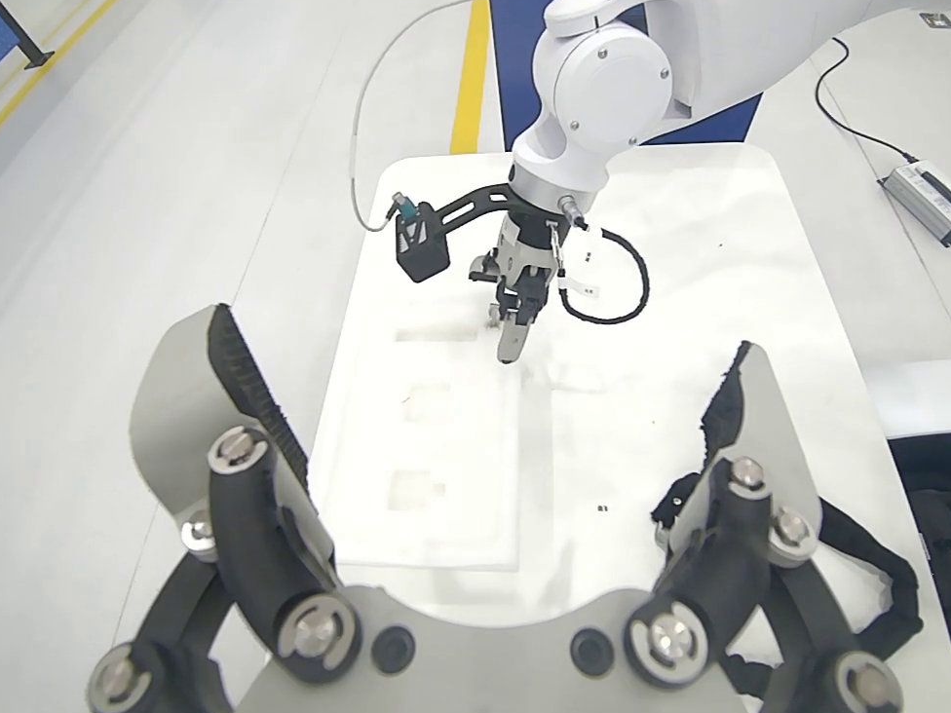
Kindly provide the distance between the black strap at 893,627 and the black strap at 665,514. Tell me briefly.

They're about 19.7 centimetres apart.

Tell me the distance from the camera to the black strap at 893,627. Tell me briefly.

Maybe 35.3 centimetres.

